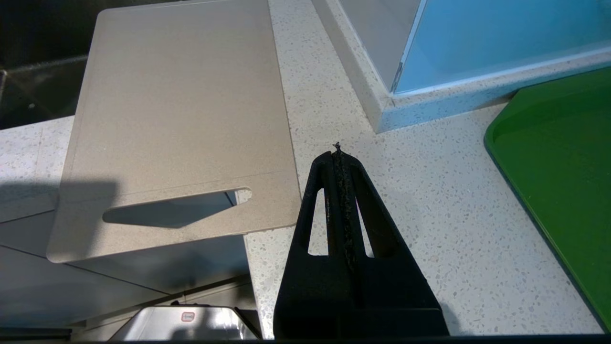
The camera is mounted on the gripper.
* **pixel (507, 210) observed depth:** 12 inches
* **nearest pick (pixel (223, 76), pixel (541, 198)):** pixel (541, 198)
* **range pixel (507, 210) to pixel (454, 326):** 5 inches
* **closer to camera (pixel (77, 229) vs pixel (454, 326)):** pixel (454, 326)
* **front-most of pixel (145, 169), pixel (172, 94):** pixel (145, 169)
